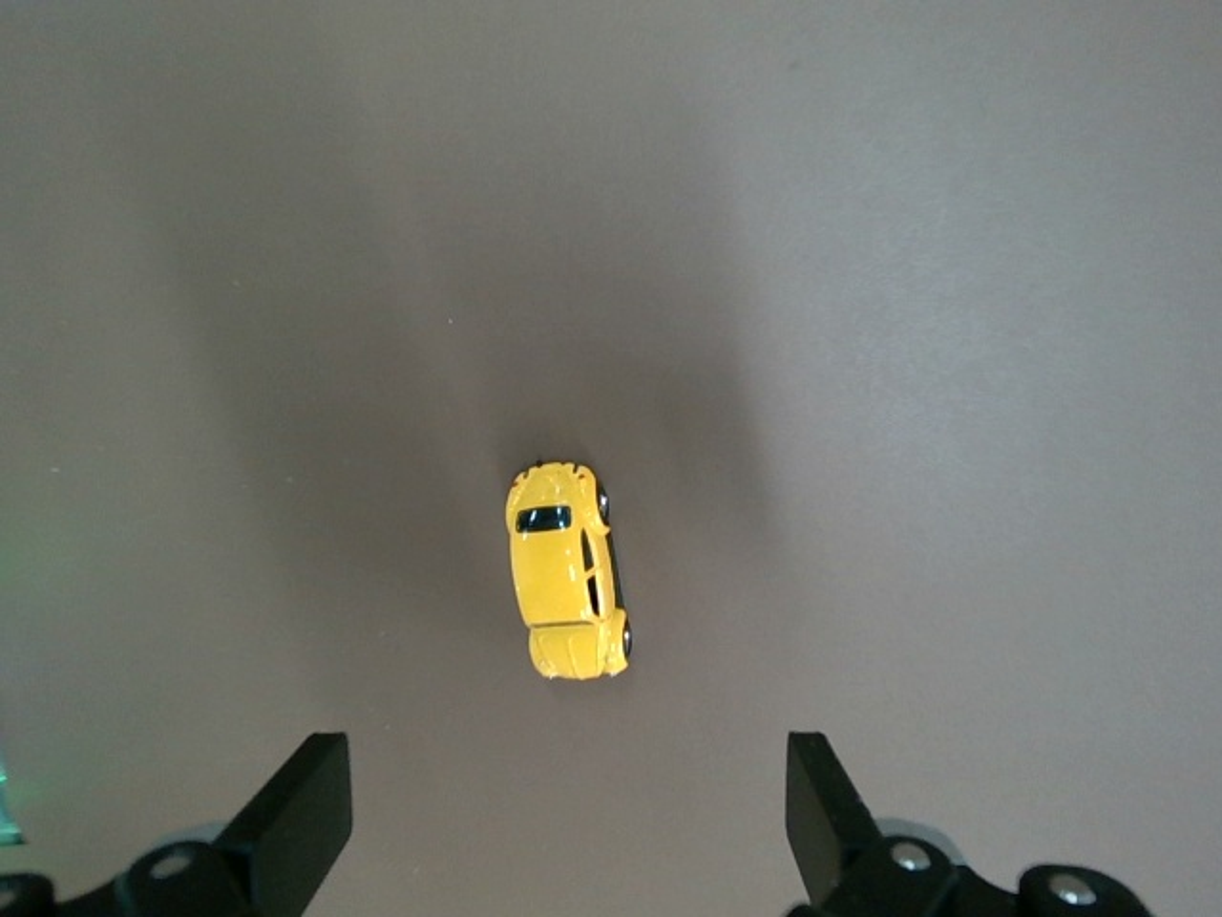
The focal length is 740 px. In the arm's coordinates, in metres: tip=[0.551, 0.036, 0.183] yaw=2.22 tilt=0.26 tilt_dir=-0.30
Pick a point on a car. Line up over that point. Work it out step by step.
Car: at (566, 572)
Going straight down, the gripper lands at: (682, 502)
Error right in the image ~ -0.048 m
Error up in the image ~ -0.023 m
Image right, in the arm's axes = (cos(yaw), sin(yaw)) = (cos(2.22), sin(2.22)) = (-0.605, 0.797)
Image up, in the arm's axes = (-sin(yaw), cos(yaw)) = (-0.797, -0.605)
Move = error right * image right + error up * image up = -0.048 * (-0.605, 0.797) + (-0.023) * (-0.797, -0.605) = (0.047, -0.024) m
Target = tip + move = (0.551, 0.036) + (0.047, -0.024) = (0.598, 0.012) m
Length of the move = sqrt(0.047**2 + (-0.024)**2) = 0.053 m
Lined up to begin with (within 0.02 m)? 0.053 >= 0.02, so no
